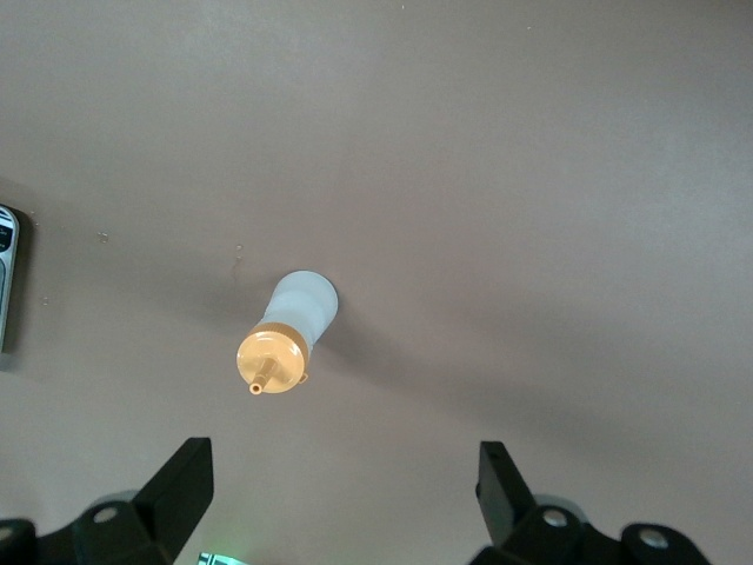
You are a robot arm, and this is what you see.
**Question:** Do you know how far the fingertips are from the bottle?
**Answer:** About 194 millimeters.

